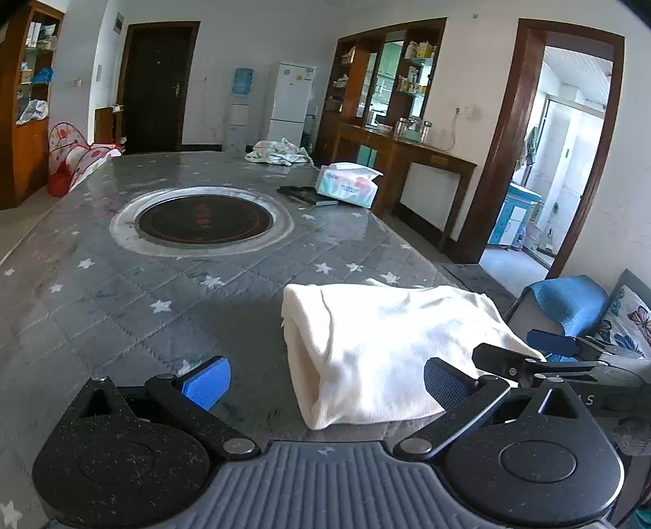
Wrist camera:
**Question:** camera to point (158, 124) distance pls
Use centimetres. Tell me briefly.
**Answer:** The z-distance from the camera to point (158, 124) is 334.1 centimetres.

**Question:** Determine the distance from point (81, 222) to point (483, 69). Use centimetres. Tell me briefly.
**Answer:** Going straight from point (81, 222) to point (483, 69) covers 252.2 centimetres.

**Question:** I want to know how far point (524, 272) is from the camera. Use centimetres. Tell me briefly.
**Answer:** The range from the camera to point (524, 272) is 247.6 centimetres.

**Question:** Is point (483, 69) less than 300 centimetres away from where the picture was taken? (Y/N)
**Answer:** Y

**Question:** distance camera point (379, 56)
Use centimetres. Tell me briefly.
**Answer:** From where the picture was taken, point (379, 56) is about 308.6 centimetres away.

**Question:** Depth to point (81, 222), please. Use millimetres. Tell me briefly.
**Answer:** Point (81, 222) appears at a camera distance of 371 millimetres.

